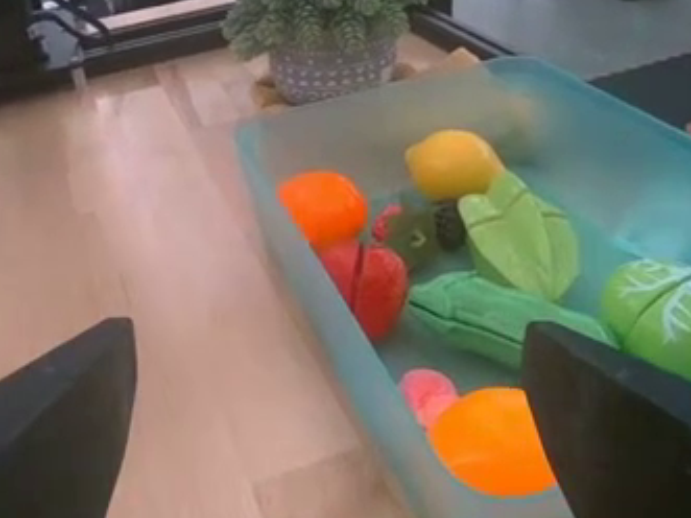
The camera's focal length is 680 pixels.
Suppose the image is cut down the middle and the two halves trade places. Would the green pod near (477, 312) then sit in the right-hand half?
[1] yes
[2] no
2
If the photo were a map with north at the top, would the green pod be south of the orange fruit near (487, 445)?
[1] no
[2] yes
1
Suppose a sheet of paper hides the photo's left half. Would most of the orange fruit near (487, 445) be hidden?
[1] no
[2] yes
1
